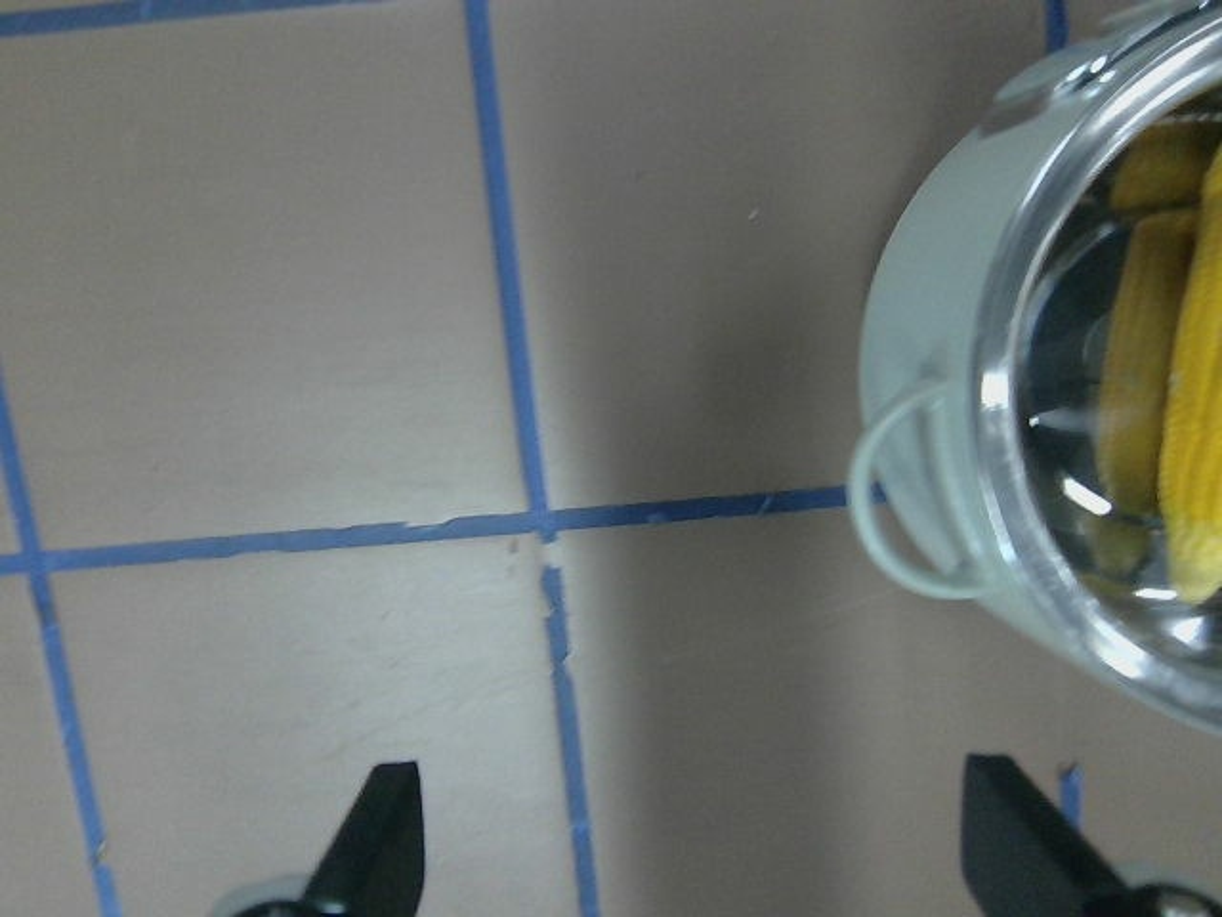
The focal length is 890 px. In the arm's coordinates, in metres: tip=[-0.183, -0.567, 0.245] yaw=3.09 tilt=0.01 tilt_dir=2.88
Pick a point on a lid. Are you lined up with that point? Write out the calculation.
Lid: pixel (1100, 373)
Spot straight below the gripper: (644, 524)
Offset right in the image ≈ 0.182 m
Offset up in the image ≈ 0.067 m
Image right, in the arm's axes = (cos(yaw), sin(yaw)) = (cos(3.09), sin(3.09)) = (-0.999, 0.052)
Image up, in the arm's axes = (-sin(yaw), cos(yaw)) = (-0.052, -0.999)
Move = offset right × image right + offset up × image up = 0.182 × (-0.999, 0.052) + 0.067 × (-0.052, -0.999) = (-0.185, -0.057) m
New position = tip + move = (-0.183, -0.567) + (-0.185, -0.057) = (-0.368, -0.624) m
Distance to move = √((-0.185)² + (-0.057)²) = 0.194 m
Lined up (within 0.02 m)? 0.194 ≥ 0.02, so no
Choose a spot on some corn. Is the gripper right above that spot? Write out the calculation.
Corn: pixel (1190, 463)
Spot straight below the gripper: (644, 524)
Offset right in the image ≈ 0.200 m
Offset up in the image ≈ 0.034 m
Image right, in the arm's axes = (cos(yaw), sin(yaw)) = (cos(3.09), sin(3.09)) = (-0.999, 0.052)
Image up, in the arm's axes = (-sin(yaw), cos(yaw)) = (-0.052, -0.999)
Move = offset right × image right + offset up × image up = 0.200 × (-0.999, 0.052) + 0.034 × (-0.052, -0.999) = (-0.202, -0.024) m
New position = tip + move = (-0.183, -0.567) + (-0.202, -0.024) = (-0.385, -0.591) m
Distance to move = √((-0.202)² + (-0.024)²) = 0.203 m
Lined up (within 0.02 m)? 0.203 ≥ 0.02, so no
